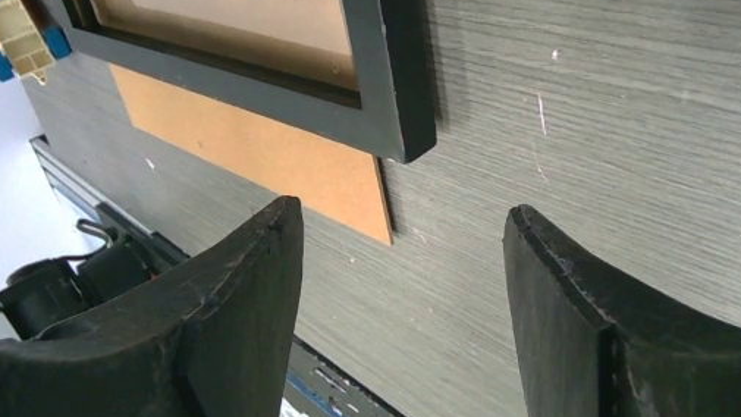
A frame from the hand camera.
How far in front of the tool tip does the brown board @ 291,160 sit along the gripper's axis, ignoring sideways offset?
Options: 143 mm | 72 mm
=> 143 mm
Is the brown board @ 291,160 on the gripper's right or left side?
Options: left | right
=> left
